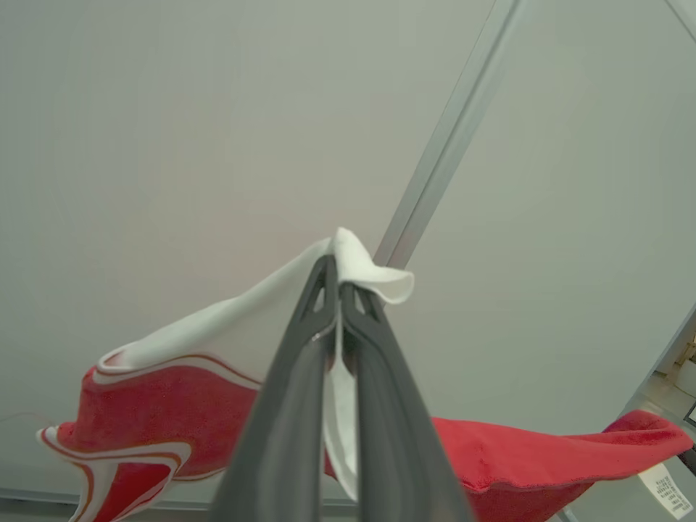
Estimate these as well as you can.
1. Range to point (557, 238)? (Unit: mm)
611mm
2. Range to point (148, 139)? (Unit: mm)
379mm
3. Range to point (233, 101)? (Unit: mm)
402mm
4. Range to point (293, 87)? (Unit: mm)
422mm
